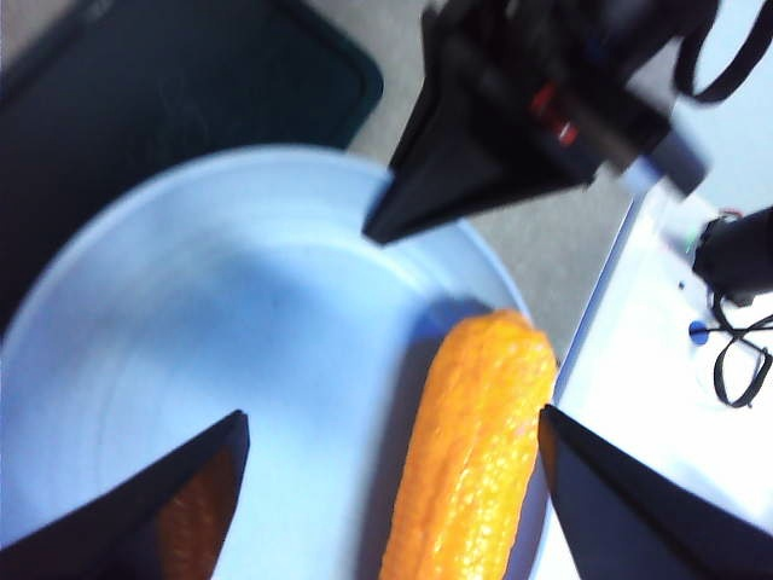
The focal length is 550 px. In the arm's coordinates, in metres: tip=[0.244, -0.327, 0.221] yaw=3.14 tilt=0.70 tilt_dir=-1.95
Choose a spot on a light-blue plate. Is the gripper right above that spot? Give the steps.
Light-blue plate: at (226, 289)
Where the gripper would land: (321, 435)
Error right in the picture: about -0.040 m
Error up in the picture: about 0.057 m
Picture right, in the arm's axes = (cos(yaw), sin(yaw)) = (cos(3.14), sin(3.14)) = (-1.000, 0.002)
Picture up, in the arm's axes = (-sin(yaw), cos(yaw)) = (-0.002, -1.000)
Move = error right * picture right + error up * picture up = -0.040 * (-1.000, 0.002) + 0.057 * (-0.002, -1.000) = (0.040, -0.057) m
New position = tip + move = (0.244, -0.327) + (0.040, -0.057) = (0.284, -0.384) m
Distance to move = sqrt(0.040^2 + (-0.057)^2) = 0.070 m
Lined up (within 0.02 m)? 0.070 >= 0.02, so no
